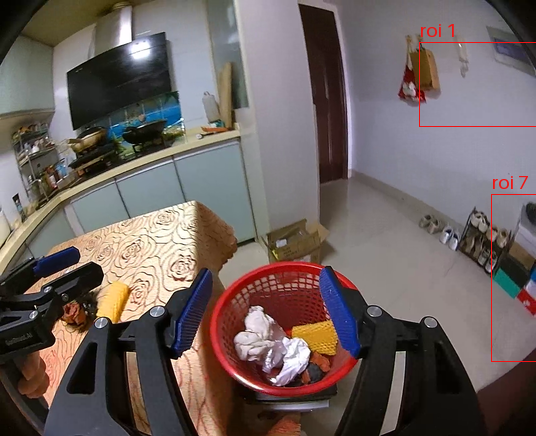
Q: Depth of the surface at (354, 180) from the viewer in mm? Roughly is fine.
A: 2188 millimeters
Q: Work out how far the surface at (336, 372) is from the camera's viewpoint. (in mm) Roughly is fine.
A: 170 millimeters
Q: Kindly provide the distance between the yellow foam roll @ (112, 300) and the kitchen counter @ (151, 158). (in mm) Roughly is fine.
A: 912 millimeters
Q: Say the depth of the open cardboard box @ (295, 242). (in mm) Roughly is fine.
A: 1046 millimeters
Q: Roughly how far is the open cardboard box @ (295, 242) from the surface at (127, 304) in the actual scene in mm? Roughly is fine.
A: 868 millimeters
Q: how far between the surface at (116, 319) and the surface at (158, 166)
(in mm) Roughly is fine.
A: 935 millimeters
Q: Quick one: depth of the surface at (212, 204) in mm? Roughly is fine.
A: 1209 millimeters
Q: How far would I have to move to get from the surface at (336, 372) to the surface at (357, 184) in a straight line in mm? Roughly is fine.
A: 2199 millimeters
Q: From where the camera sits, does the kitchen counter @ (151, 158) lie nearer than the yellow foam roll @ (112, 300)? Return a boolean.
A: false
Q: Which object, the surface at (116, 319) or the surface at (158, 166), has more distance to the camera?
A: the surface at (158, 166)
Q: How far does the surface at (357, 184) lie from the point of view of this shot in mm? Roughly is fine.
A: 2088 millimeters
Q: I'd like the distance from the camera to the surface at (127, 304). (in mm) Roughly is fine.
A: 265 millimeters
